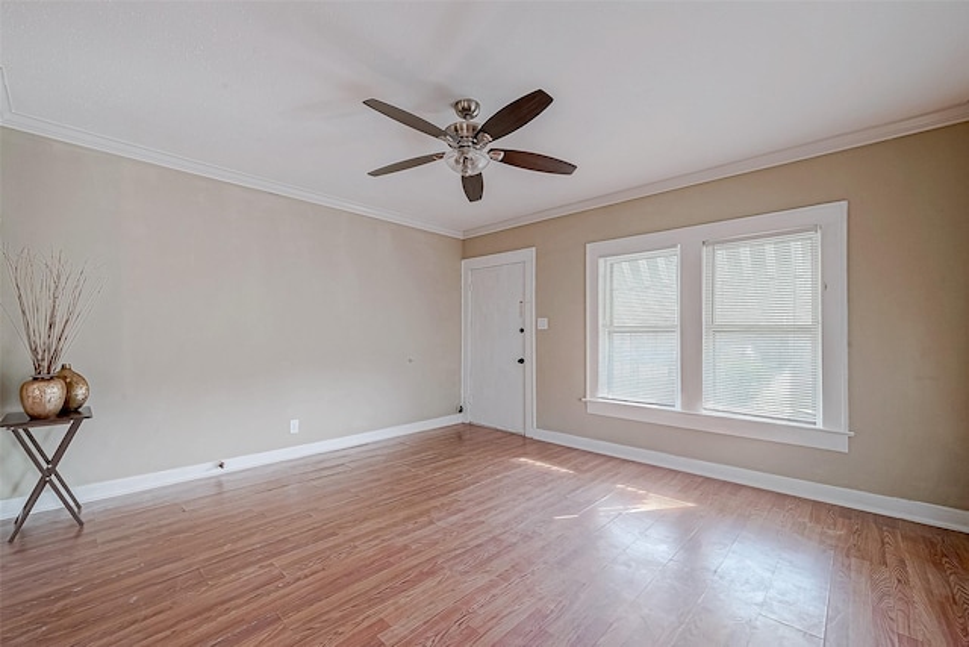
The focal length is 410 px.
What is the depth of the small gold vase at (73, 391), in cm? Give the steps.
Edges: (68, 364), (75, 411)
Physical size ≈ 31.3 cm
Apparent size = √((75 − 68)² + (411 − 364)²) = 48 px
Distance = focal length × physical size ÷ apparent size = 410 × 31.3 ÷ 48 = 267.4 cm
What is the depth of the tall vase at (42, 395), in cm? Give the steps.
Edges: (19, 397), (66, 397)
Physical size ≈ 28.3 cm
Apparent size = 66 − 19 = 47 px
Distance = focal length × physical size ÷ apparent size = 410 × 28.3 ÷ 47 = 246.9 cm
